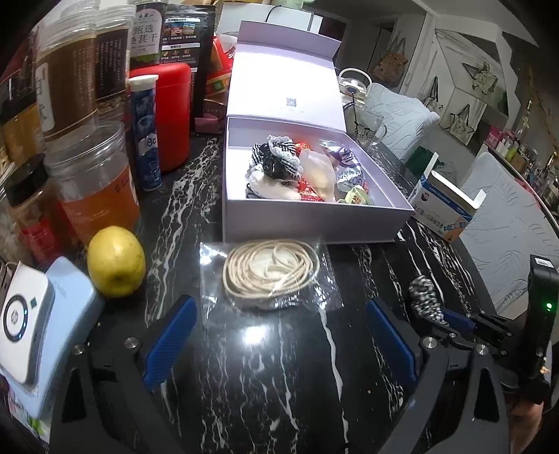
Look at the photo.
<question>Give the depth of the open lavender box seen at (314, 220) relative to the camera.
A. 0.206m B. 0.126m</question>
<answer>A.</answer>
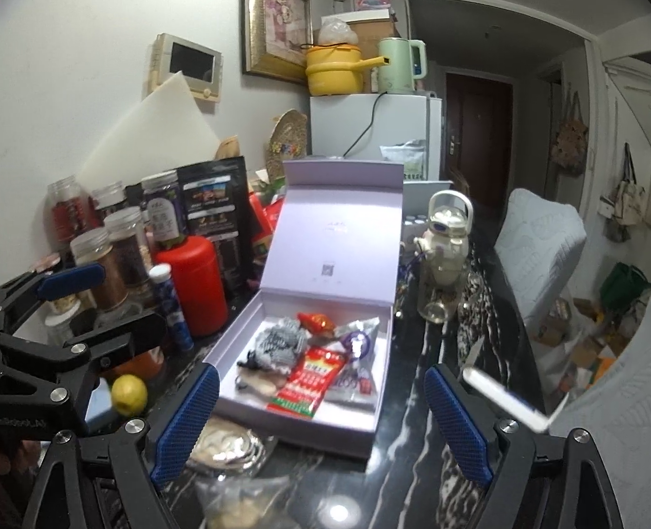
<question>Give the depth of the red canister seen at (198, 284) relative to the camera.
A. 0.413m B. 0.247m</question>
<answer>A.</answer>
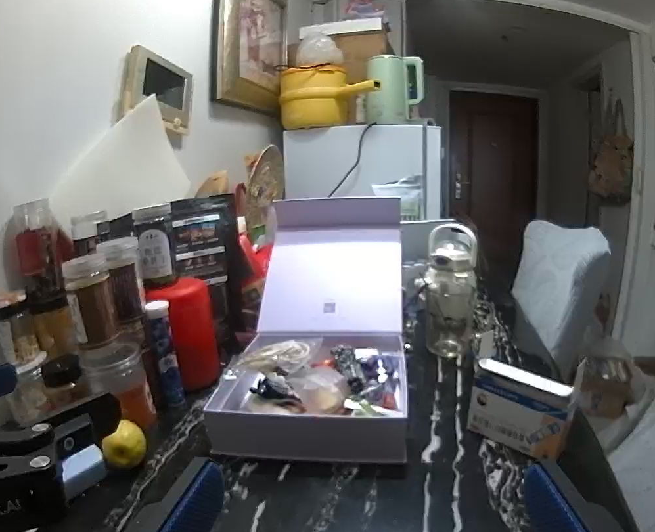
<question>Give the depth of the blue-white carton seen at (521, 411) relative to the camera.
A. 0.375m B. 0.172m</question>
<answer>A.</answer>
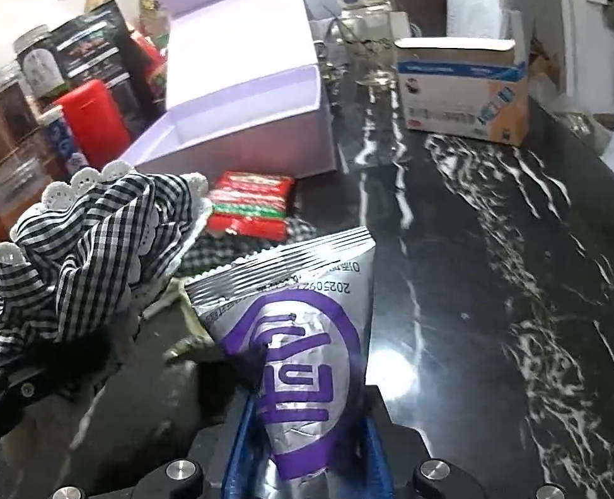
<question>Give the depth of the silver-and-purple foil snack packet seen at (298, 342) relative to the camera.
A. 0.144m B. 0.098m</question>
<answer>B.</answer>
